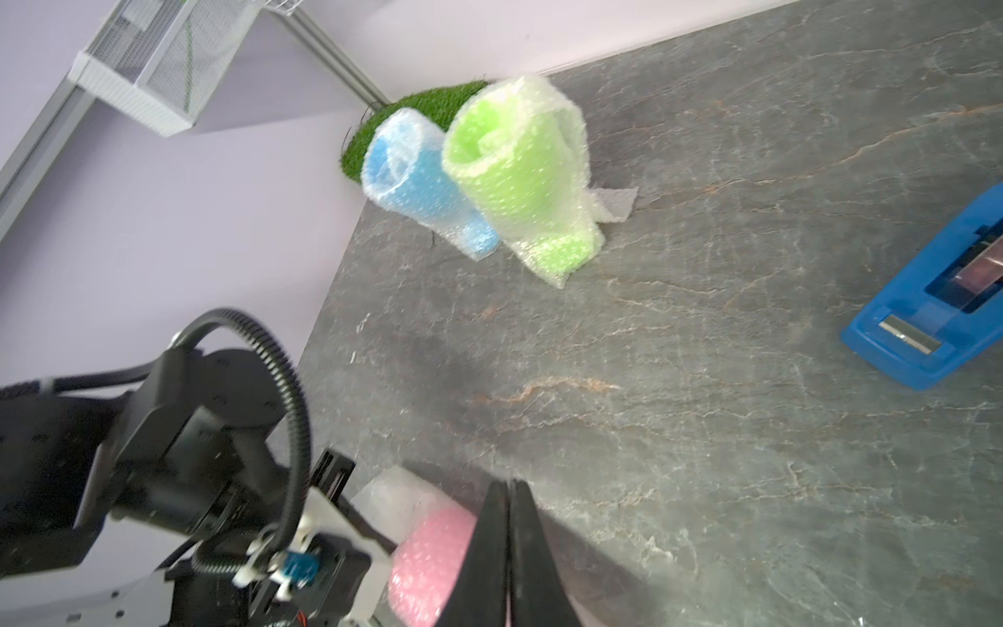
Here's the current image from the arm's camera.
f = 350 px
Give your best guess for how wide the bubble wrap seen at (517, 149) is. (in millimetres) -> I'd put it at 104 mm.
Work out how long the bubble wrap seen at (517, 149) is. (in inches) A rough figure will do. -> It's about 7 in long.
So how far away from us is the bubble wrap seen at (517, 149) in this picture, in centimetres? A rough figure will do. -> The depth is 26 cm.
